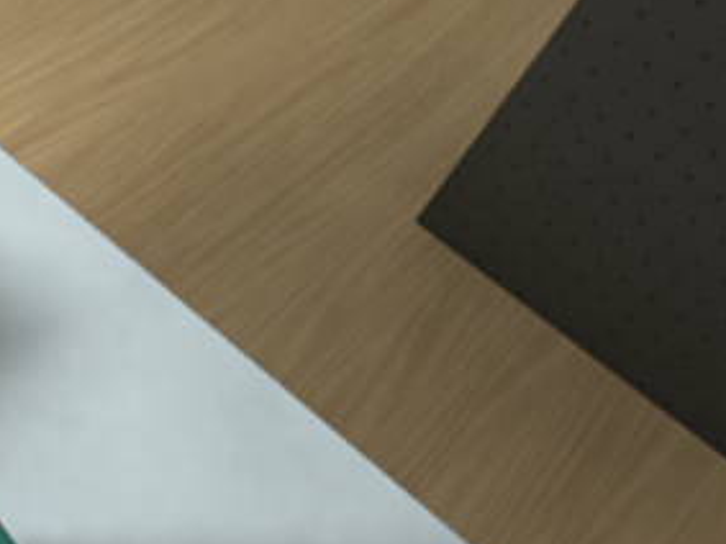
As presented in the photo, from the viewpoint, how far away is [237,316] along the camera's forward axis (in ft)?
4.035

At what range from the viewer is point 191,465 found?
0.850 feet

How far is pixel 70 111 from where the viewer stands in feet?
4.358

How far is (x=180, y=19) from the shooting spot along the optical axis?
1.542 meters

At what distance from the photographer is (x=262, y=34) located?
1595 millimetres

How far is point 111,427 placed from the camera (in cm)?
25.5
